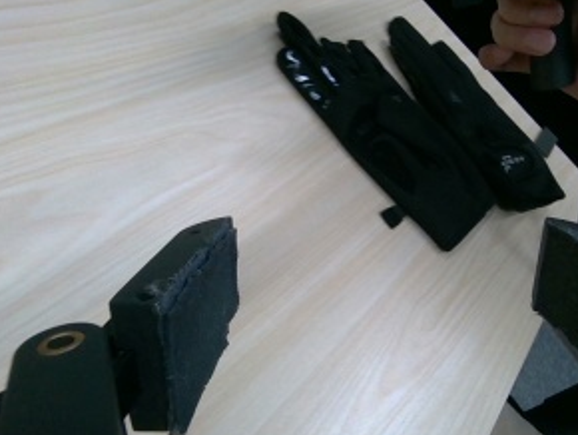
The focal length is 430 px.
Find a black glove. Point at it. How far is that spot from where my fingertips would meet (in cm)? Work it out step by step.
Where the fingertips would meet: pixel (386, 246), depth ~ 11.4 cm
Black glove: pixel (403, 148), depth ~ 32.6 cm
Forward = object depth - fingertip depth = 32.6 - 11.4 = 21.2 cm
Right of the fingertips ~ 3.1 cm
Down from the fingertips ~ -5.9 cm
Distance = sqrt(forward**2 + right**2 + down**2) = sqrt(21.2**2 + 3.1**2 + (-5.9)**2) = 22.2 cm
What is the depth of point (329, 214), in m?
0.28
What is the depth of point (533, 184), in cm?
36.8
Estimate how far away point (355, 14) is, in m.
0.40
